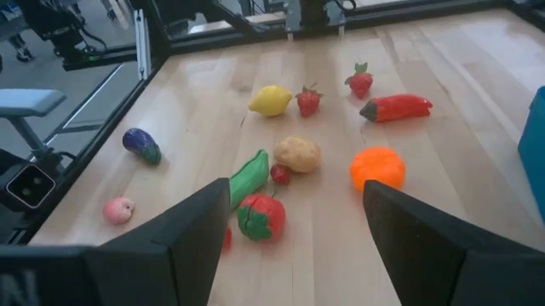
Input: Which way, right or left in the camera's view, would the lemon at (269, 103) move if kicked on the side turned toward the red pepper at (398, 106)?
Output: Left
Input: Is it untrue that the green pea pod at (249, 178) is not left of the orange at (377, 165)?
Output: Yes
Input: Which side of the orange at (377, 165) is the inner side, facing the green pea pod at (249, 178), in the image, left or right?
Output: Left
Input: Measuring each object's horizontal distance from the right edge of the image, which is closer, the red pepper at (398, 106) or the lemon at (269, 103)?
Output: The red pepper
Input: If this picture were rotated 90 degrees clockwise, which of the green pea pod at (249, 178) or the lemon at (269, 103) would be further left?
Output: The green pea pod
